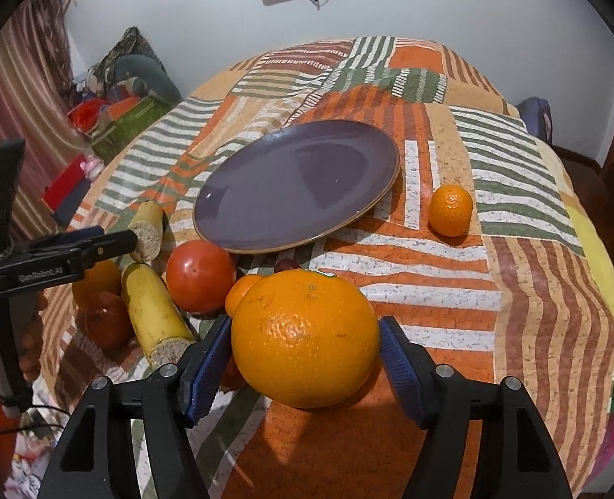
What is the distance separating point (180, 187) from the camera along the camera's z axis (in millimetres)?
297

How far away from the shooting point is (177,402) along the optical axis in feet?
0.197

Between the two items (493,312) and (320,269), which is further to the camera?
(320,269)

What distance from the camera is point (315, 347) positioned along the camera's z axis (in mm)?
86

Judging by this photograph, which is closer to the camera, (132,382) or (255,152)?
(132,382)

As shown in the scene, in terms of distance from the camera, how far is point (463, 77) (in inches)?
13.66

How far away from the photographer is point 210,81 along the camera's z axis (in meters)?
0.458

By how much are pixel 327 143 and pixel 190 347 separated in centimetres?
22.9

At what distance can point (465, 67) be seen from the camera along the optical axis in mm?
371

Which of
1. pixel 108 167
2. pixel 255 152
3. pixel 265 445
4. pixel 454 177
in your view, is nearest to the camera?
pixel 265 445

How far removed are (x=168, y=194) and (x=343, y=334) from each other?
30.0 cm

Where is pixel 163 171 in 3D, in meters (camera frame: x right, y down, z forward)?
(-0.232, -0.128, 0.350)

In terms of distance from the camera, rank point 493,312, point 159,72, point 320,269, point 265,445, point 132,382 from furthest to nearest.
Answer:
point 159,72, point 320,269, point 493,312, point 265,445, point 132,382

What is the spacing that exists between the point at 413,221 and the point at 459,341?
96 millimetres

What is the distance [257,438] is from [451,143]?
28.6cm

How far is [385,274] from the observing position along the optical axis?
0.148 meters

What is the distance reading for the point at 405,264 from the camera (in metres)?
0.151

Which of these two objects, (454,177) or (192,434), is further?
(454,177)

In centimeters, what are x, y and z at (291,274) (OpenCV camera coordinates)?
(-0.7, 1.1, 10.9)

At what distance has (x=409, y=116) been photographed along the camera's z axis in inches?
10.09

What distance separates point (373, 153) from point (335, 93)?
0.221 m

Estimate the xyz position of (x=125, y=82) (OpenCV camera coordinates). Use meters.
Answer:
(-1.106, -1.043, 0.997)

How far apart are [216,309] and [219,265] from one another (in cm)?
3.0
